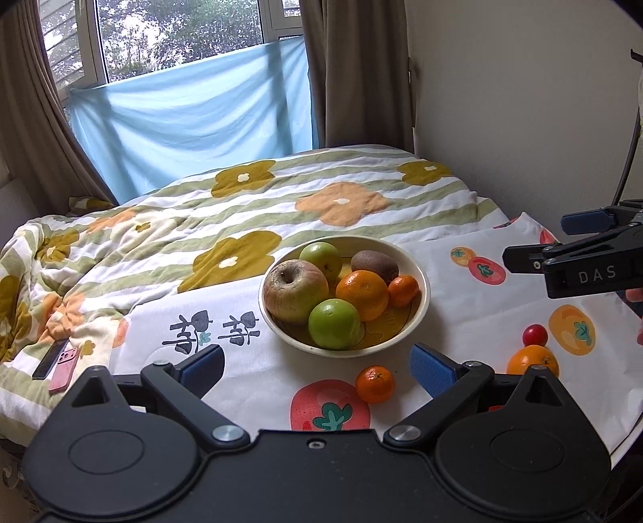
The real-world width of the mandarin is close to 3.6 centimetres.
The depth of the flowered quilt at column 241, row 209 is 97.5 centimetres.
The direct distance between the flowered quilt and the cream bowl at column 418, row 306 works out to 79.2 centimetres.
